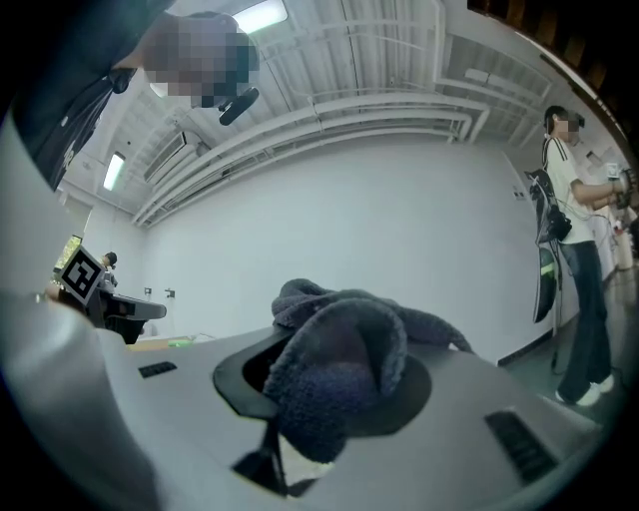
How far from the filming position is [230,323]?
1212 mm

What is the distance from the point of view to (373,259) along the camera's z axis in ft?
3.478

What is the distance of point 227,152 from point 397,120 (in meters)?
1.895

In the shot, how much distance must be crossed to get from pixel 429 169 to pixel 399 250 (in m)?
0.883

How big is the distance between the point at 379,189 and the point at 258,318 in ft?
4.991

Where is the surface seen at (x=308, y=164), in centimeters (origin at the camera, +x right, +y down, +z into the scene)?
(-18.3, -94.6, 145.8)

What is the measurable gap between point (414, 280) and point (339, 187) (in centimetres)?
99.0

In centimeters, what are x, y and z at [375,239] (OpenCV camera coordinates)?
(38.0, -10.6, 109.6)

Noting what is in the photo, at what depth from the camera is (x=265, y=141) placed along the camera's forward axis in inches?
48.76

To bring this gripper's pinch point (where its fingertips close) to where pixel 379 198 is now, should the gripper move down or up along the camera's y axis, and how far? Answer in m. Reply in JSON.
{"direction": "up", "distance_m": 0.512}

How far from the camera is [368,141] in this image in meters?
1.367

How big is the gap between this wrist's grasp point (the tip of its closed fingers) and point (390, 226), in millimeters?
1142

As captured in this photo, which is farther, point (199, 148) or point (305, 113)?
point (199, 148)

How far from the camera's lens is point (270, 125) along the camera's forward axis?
1069mm

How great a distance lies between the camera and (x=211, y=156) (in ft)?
4.061

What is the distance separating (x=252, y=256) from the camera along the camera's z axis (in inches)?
52.10

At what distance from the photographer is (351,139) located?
1426 mm

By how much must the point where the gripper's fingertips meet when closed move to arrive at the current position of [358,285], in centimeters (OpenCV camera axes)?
(24.5, 18.0, 93.2)

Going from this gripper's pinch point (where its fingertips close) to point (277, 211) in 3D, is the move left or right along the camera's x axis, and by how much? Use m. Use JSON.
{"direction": "left", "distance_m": 0.458}

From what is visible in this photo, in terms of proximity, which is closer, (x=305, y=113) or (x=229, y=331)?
(x=305, y=113)

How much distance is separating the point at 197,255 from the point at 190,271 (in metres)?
0.231

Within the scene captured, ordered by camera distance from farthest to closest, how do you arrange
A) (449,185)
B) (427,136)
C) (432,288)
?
(427,136), (449,185), (432,288)

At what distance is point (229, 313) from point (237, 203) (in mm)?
1220

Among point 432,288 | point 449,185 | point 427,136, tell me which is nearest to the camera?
point 432,288

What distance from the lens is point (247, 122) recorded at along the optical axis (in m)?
1.274

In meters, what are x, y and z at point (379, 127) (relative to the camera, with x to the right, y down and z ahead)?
(0.544, -1.258, 1.196)

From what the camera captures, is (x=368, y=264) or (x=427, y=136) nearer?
(x=368, y=264)
